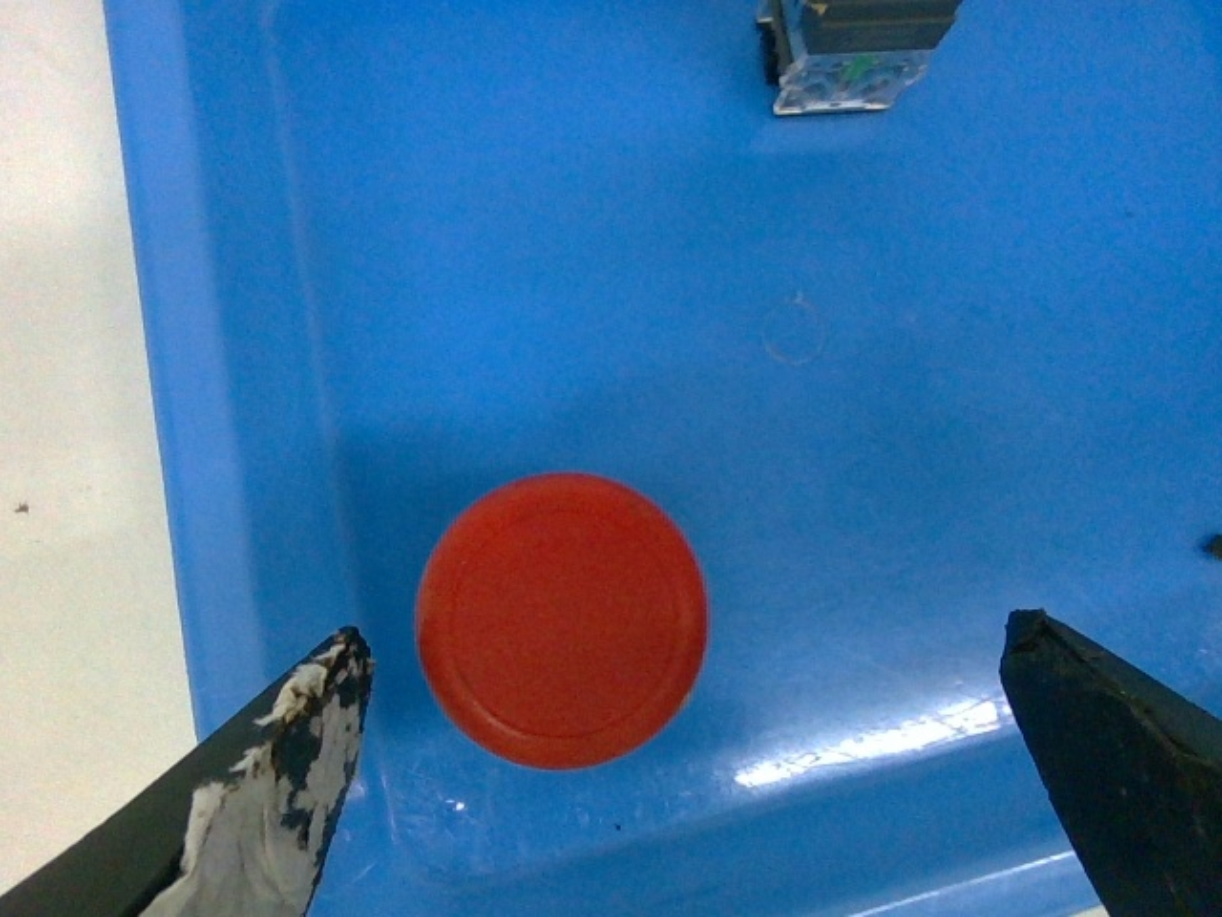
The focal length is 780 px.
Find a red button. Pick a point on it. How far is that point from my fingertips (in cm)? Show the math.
Where the fingertips would meet: pixel (694, 653), depth ≈ 10.0 cm
Red button: pixel (564, 619), depth ≈ 9.7 cm
Ahead = object depth - fingertip depth = 9.7 - 10.0 = -0.3 cm
Right of the fingertips ≈ -1.7 cm
Down from the fingertips ≈ -0.5 cm
Distance = √(ahead² + right² + down²) = √((-0.3)² + (-1.7)² + (-0.5)²) = 1.8 cm
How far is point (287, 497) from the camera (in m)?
0.157
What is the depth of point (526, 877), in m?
0.158
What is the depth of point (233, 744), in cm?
7.6
